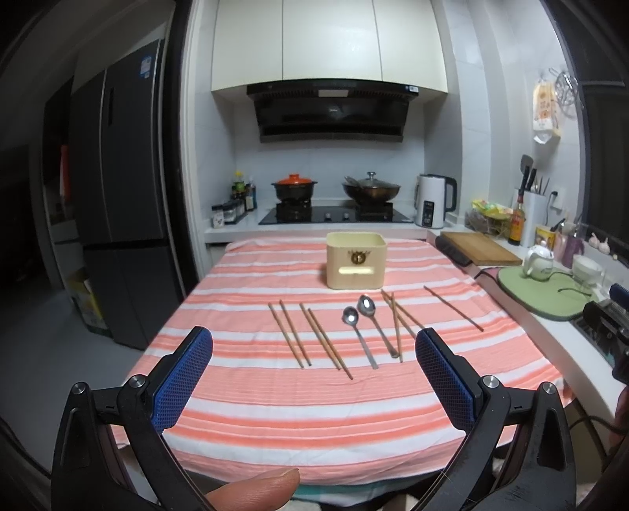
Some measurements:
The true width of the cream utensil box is 159 mm.
